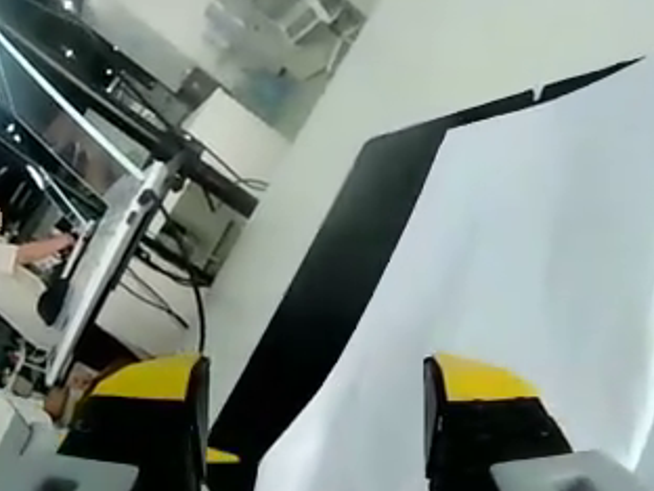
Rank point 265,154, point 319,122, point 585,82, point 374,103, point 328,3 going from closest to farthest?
1. point 585,82
2. point 374,103
3. point 319,122
4. point 265,154
5. point 328,3

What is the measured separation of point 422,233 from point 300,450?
0.161m

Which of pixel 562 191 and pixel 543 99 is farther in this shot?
pixel 543 99

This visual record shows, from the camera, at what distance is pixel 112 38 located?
402.9 cm

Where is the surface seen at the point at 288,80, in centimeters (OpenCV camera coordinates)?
(-34.3, -146.5, 375.7)

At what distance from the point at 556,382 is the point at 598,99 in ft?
0.522

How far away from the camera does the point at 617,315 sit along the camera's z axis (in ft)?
0.489

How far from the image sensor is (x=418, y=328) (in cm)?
24.7

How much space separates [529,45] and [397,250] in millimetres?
191

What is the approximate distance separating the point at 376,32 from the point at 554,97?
1.435ft

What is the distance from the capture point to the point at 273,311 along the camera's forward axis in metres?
0.396

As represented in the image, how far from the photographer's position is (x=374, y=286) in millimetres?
303

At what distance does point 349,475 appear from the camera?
0.721 feet

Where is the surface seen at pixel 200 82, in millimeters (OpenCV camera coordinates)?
(-1252, -1578, 4024)

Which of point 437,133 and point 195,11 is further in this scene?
point 195,11

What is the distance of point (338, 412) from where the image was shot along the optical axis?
257mm

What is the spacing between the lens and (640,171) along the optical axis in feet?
0.549

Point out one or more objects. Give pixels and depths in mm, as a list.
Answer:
- page [562, 248]: 192 mm
